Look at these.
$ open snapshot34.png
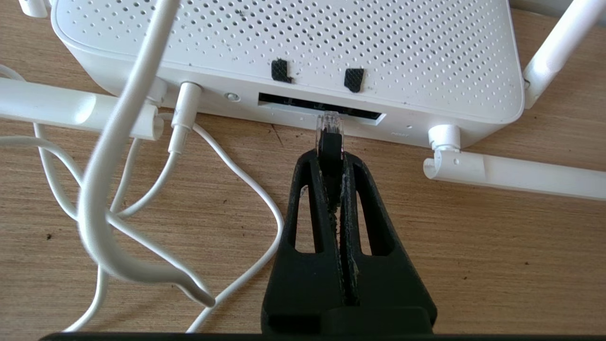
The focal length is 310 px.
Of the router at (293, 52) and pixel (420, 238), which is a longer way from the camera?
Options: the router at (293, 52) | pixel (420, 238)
pixel (420, 238)
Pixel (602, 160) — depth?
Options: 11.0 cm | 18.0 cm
18.0 cm
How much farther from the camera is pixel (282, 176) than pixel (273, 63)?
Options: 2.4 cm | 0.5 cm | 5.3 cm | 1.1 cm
2.4 cm
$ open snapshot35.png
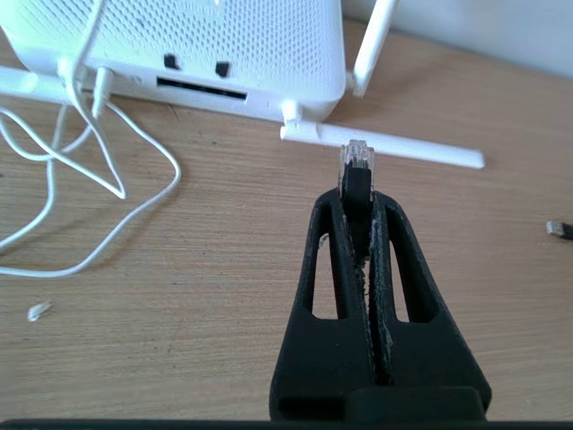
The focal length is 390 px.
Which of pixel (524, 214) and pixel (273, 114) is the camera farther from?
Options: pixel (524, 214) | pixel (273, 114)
pixel (524, 214)
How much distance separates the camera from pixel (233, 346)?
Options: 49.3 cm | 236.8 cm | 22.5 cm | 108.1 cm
22.5 cm
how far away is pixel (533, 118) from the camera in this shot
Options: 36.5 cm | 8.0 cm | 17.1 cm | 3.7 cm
36.5 cm
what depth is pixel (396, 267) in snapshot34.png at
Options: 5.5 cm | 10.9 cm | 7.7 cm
7.7 cm
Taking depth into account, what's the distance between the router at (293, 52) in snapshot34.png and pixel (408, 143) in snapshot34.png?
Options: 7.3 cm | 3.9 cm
7.3 cm
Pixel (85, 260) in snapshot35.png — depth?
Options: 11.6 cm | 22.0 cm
22.0 cm
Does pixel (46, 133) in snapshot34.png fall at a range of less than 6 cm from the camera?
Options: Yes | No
No
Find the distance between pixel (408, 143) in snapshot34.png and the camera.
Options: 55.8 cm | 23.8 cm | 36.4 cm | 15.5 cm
15.5 cm
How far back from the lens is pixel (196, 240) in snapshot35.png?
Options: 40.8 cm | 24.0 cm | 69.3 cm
24.0 cm
